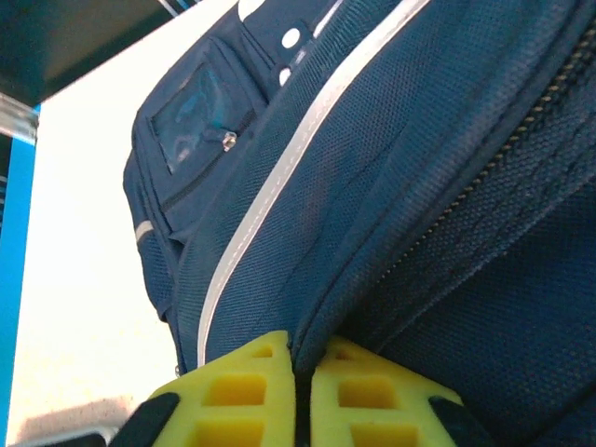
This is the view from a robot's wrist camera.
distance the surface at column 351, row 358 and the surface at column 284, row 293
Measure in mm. 28mm
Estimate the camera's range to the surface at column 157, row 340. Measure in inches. 13.2in
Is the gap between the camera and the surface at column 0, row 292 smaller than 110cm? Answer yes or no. Yes
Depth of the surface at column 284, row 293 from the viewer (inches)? 3.9in
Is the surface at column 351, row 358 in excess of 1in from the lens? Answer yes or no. Yes
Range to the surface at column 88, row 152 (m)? 0.459m
